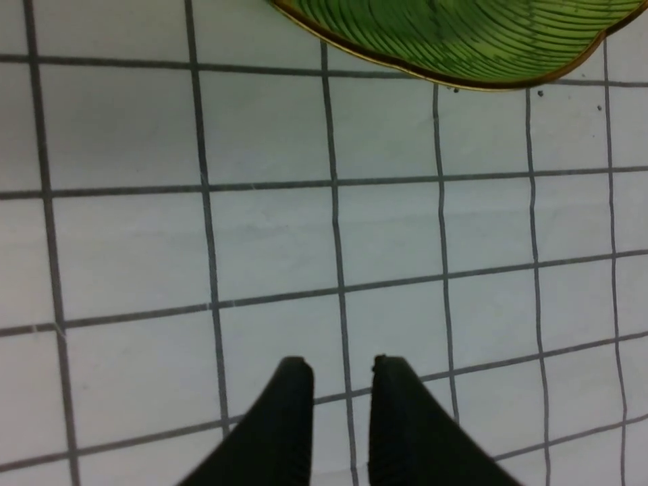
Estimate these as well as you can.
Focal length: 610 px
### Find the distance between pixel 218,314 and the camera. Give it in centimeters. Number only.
20.8

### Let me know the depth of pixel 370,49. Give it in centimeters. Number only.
20.5

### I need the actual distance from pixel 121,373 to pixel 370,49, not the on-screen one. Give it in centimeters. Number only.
13.3

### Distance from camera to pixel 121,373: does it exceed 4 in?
yes

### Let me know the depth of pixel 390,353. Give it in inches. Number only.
9.3

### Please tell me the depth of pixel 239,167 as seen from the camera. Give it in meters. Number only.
0.211

